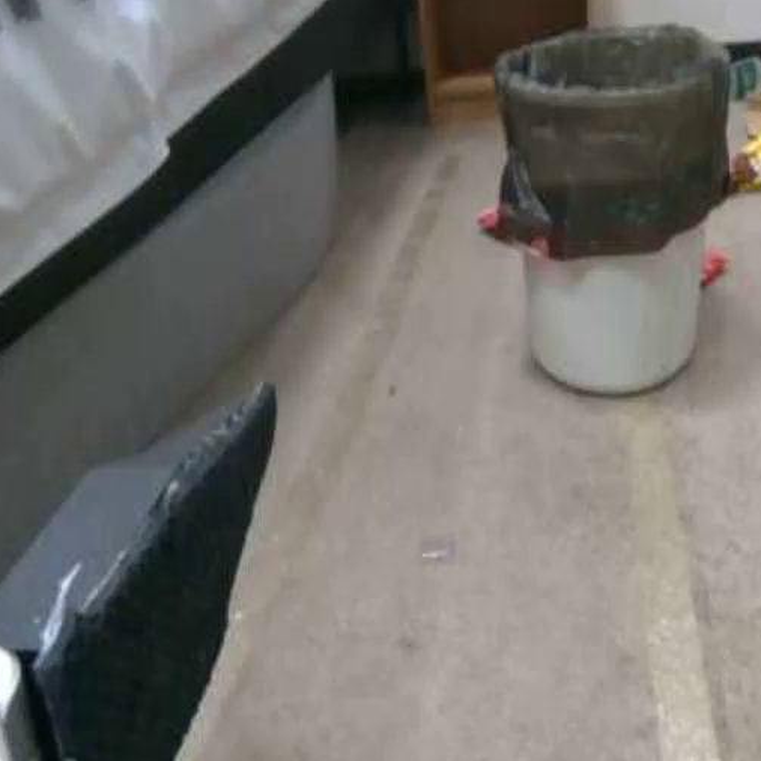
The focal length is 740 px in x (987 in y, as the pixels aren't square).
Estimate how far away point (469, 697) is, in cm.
55.3
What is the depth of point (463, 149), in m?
1.60
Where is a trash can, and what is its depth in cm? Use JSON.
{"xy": [612, 113], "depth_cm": 70.5}
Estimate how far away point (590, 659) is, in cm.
56.8
